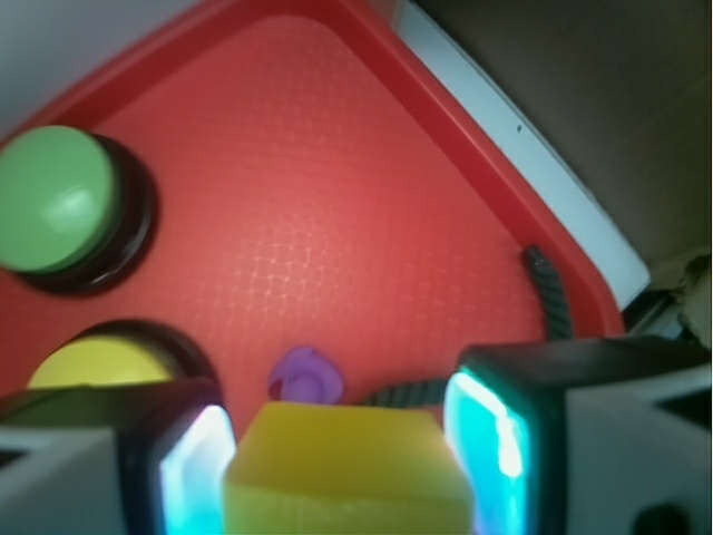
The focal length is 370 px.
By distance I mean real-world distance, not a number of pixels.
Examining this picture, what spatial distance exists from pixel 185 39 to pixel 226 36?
0.024 m

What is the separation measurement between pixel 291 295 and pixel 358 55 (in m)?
0.144

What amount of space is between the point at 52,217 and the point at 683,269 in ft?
1.057

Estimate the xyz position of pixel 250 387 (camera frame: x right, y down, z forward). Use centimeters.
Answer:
(-4.4, 5.6, 18.0)

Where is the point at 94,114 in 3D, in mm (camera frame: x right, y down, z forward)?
(-136, -88, 194)

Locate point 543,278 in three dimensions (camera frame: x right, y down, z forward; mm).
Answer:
(106, 3, 187)

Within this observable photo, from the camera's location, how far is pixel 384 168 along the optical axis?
20.0 centimetres

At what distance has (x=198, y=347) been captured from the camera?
0.595 feet

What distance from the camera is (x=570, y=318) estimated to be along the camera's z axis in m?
0.187

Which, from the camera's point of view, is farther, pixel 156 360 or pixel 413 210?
pixel 413 210

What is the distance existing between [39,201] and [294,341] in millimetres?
134

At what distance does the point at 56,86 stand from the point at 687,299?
14.55 inches

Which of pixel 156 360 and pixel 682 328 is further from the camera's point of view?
pixel 682 328

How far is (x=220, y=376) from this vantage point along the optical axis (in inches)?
7.09

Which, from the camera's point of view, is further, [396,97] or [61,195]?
[396,97]

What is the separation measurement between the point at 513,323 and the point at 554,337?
0.021 meters

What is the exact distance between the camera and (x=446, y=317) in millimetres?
190

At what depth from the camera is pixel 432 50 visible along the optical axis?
217mm

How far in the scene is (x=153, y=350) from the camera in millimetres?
154

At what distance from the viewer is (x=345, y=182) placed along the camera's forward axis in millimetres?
198

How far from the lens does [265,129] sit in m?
0.200
